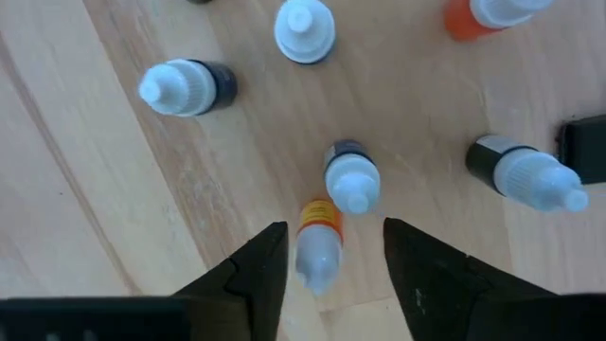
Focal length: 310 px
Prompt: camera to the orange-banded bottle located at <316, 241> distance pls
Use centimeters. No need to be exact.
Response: 10 centimeters

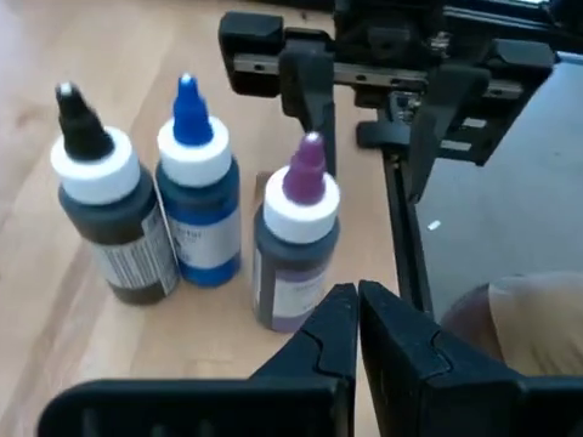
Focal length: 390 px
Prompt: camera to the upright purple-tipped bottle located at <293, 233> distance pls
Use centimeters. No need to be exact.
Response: 14 centimeters

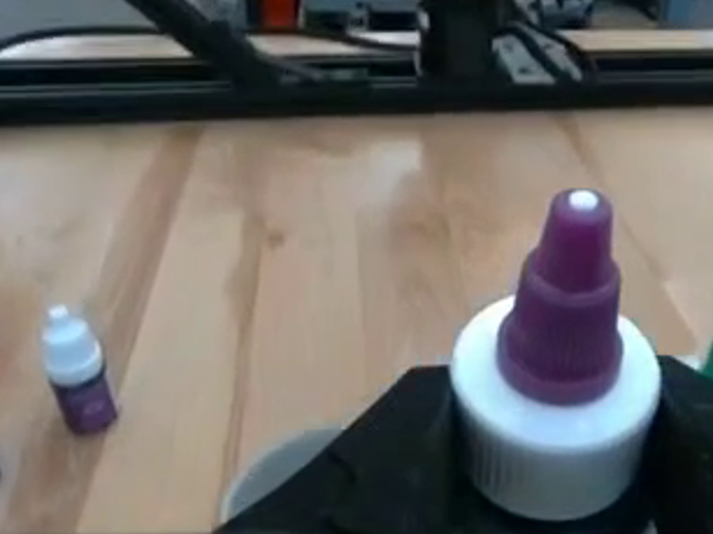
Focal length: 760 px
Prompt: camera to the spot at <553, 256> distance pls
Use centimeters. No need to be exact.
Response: 8 centimeters

